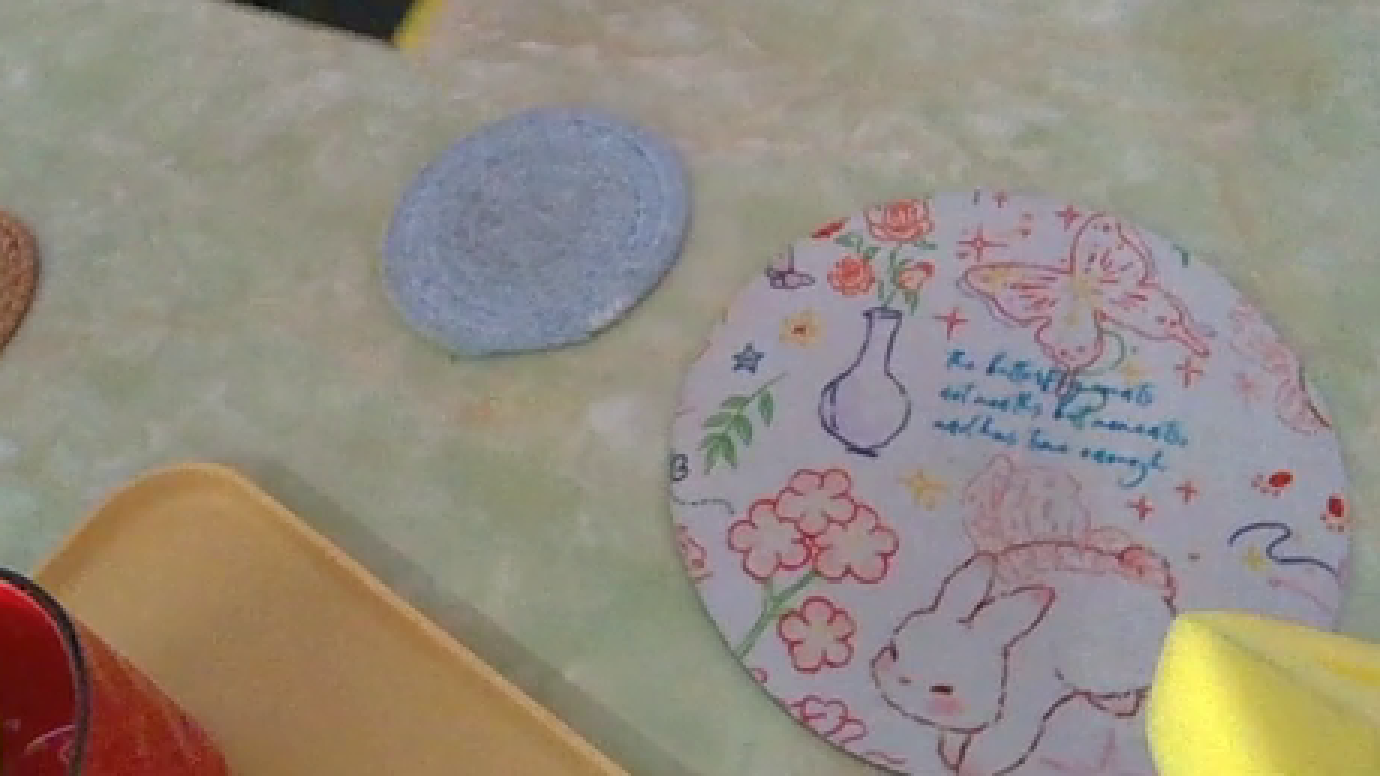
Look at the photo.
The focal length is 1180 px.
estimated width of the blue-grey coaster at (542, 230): 105mm.
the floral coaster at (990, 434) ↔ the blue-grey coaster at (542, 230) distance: 157mm.
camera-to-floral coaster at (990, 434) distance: 322mm.
